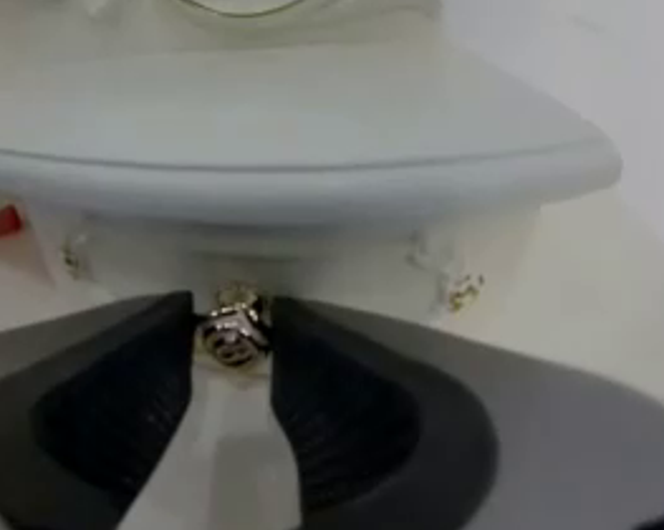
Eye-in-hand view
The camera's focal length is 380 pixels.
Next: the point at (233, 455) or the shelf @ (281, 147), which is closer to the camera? The shelf @ (281, 147).
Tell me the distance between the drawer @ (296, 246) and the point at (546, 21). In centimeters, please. approx 18.7 centimeters
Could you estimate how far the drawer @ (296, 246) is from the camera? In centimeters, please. Approximately 11.2 centimeters.
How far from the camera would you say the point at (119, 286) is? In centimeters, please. I'd say 12.3 centimeters.
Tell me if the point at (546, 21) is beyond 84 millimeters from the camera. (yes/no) yes
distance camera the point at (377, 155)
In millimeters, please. The depth is 77 millimeters.
